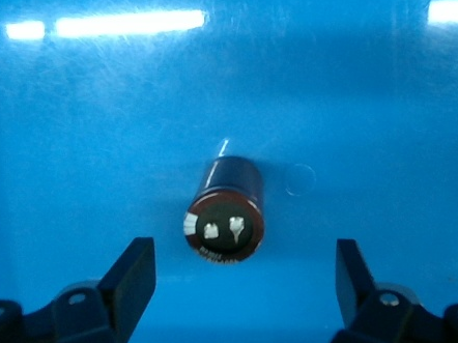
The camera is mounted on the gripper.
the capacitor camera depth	5.6 inches
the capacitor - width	1.0 inches
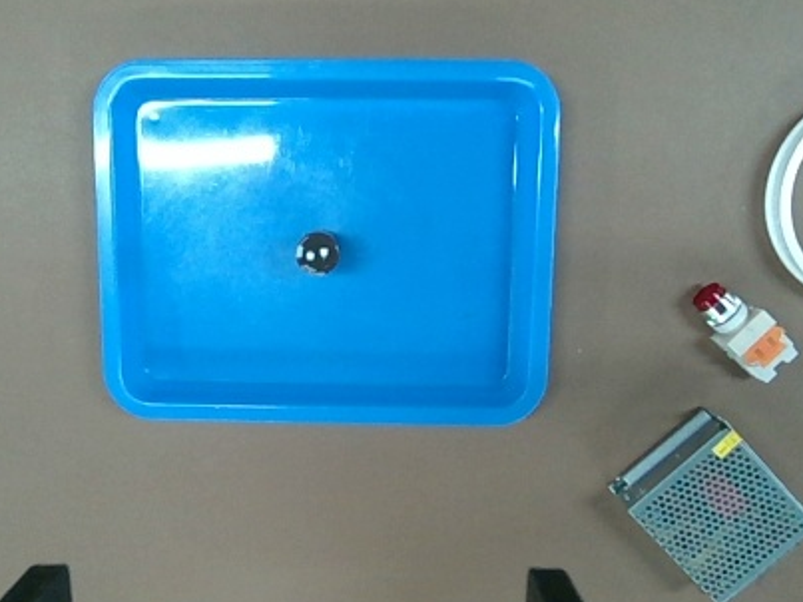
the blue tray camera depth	23.6 inches
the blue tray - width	13.2 inches
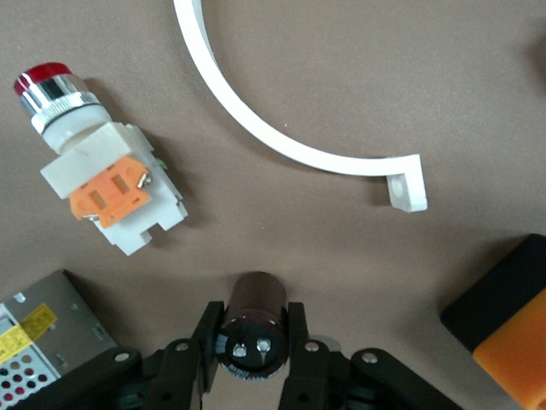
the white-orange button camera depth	5.2 inches
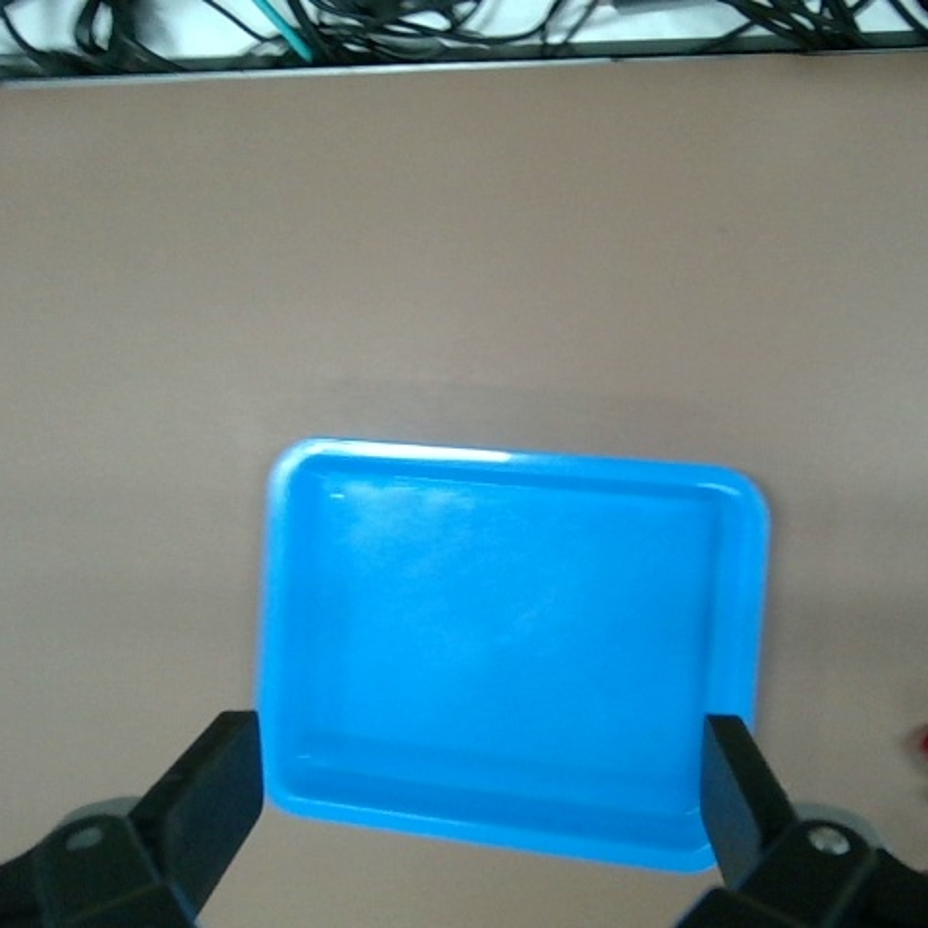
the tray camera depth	20.6 inches
